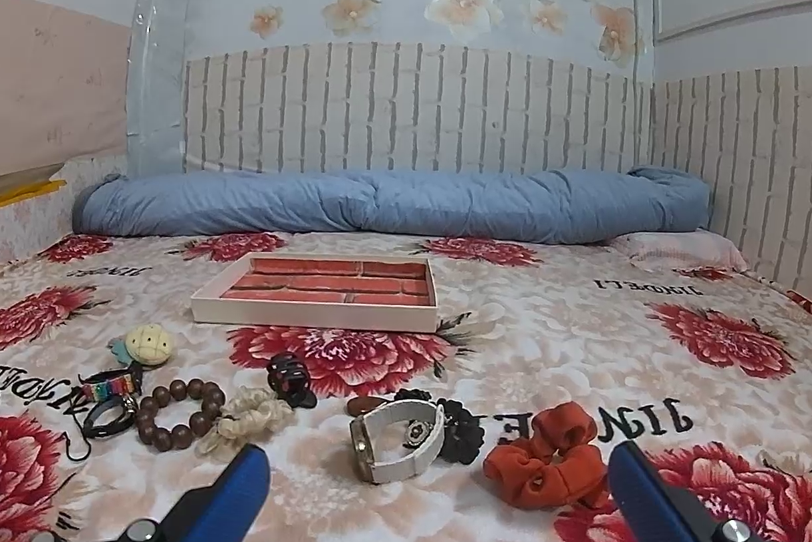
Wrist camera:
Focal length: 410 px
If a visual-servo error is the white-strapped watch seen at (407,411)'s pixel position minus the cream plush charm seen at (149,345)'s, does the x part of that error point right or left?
right
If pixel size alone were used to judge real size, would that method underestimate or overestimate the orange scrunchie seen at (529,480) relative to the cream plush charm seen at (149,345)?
overestimate
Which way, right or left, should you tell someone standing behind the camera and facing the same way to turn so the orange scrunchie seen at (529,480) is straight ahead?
right
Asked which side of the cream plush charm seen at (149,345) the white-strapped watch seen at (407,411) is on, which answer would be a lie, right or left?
left
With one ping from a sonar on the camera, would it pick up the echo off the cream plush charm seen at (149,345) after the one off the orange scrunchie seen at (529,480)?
yes
